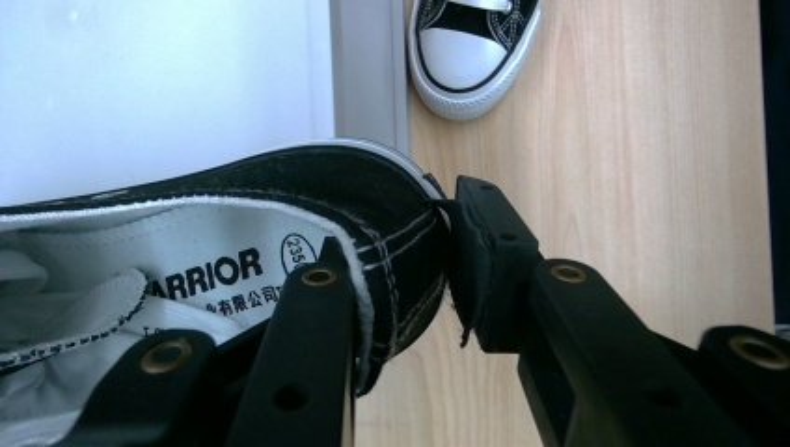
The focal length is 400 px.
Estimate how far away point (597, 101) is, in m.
0.30
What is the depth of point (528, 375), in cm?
8.2
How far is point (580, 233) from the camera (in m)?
0.30
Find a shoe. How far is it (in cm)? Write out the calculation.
Pixel: (470, 34)
Opposite edges: (408, 59), (524, 59)
Size in pixels = 524 − 408 = 116 px
Physical size ≈ 8.1 cm
Depth = focal length × physical size ÷ size in pixels = 400 × 8.1 ÷ 116 = 27.9 cm
